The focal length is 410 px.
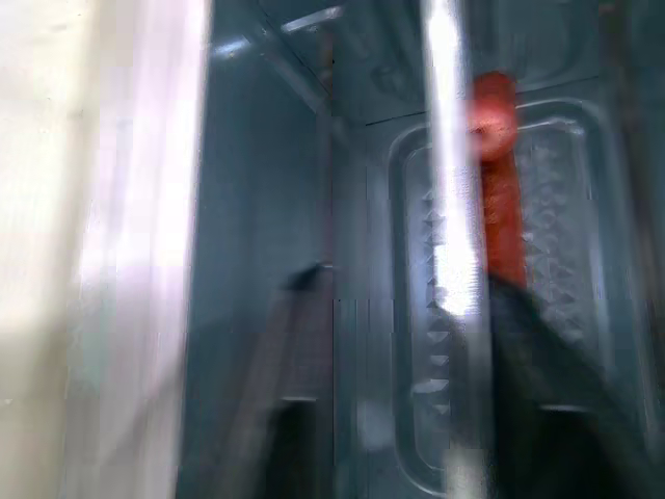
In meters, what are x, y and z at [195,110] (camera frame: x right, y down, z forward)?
(-0.036, -0.038, 0.112)

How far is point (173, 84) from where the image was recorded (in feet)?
0.358

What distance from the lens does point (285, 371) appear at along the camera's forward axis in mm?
63

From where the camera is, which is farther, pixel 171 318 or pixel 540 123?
pixel 540 123

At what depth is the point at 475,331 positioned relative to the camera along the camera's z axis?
7.1cm

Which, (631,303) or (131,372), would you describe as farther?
(631,303)

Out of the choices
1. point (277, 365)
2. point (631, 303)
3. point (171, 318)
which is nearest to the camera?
point (277, 365)

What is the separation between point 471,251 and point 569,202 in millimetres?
153

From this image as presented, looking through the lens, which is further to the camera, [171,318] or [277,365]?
[171,318]

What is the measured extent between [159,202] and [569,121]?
19.1cm

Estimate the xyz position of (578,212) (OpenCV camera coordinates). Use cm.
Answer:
(12.1, -1.8, 19.6)

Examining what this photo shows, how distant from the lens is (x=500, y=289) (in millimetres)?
74

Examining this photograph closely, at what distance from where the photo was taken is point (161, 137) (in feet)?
0.349

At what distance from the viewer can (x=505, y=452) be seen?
0.064 meters

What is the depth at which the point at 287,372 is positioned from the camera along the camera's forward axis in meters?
0.063

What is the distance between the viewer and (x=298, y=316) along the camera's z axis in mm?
74

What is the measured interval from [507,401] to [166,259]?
7.8cm

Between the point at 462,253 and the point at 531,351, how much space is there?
0.80 inches

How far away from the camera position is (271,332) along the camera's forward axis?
73 mm

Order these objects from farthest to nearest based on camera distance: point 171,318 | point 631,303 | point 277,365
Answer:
point 631,303, point 171,318, point 277,365

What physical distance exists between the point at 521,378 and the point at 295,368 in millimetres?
34

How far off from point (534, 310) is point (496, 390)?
1.5cm

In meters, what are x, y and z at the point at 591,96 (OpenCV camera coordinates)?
(0.120, -0.070, 0.184)
